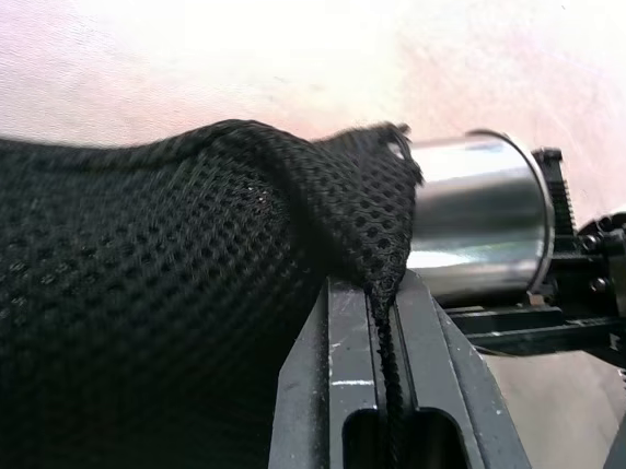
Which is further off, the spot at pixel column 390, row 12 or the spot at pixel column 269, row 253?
I think the spot at pixel column 390, row 12.
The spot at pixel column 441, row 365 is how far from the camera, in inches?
Roughly 2.3 inches from the viewpoint.
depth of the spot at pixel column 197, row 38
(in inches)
It's about 6.1 inches away.
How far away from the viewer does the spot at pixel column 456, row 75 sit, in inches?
Approximately 8.1 inches.
